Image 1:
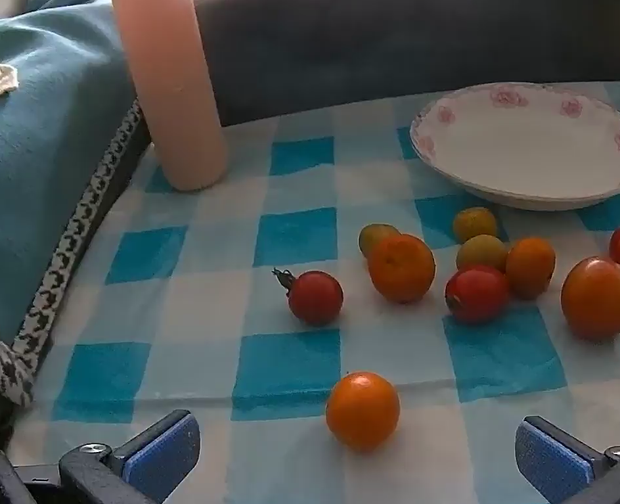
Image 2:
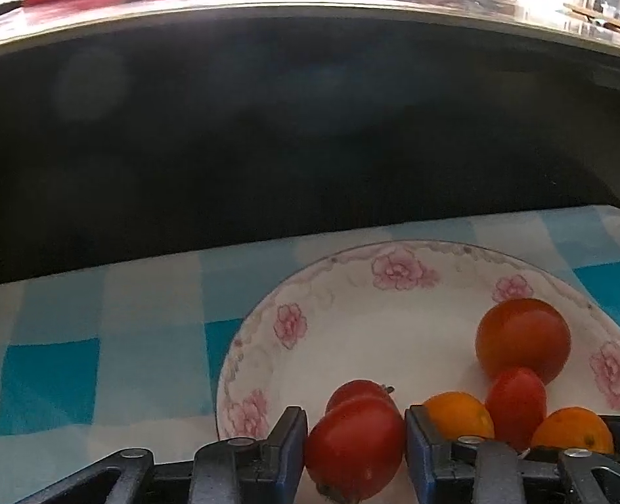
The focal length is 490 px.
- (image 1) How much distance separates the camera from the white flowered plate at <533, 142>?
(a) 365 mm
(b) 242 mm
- (a) 365 mm
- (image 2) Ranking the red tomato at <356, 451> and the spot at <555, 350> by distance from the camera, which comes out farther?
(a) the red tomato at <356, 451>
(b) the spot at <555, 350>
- (b) the spot at <555, 350>
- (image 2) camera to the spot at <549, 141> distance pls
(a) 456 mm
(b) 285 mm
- (b) 285 mm
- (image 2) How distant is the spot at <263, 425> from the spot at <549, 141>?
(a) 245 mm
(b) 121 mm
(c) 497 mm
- (a) 245 mm
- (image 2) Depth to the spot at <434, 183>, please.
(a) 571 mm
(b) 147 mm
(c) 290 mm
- (c) 290 mm
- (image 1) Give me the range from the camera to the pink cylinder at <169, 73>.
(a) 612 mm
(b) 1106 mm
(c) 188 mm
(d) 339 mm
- (d) 339 mm
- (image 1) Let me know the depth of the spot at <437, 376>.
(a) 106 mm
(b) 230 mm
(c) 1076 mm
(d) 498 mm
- (b) 230 mm
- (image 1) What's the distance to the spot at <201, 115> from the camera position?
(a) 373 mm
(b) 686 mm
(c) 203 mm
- (a) 373 mm
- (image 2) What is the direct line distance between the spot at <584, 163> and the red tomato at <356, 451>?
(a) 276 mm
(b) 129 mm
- (a) 276 mm
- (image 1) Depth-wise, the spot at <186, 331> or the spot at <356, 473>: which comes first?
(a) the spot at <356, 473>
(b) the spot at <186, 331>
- (a) the spot at <356, 473>
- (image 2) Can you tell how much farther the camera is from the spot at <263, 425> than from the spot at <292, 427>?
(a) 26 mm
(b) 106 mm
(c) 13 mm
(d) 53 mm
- (d) 53 mm
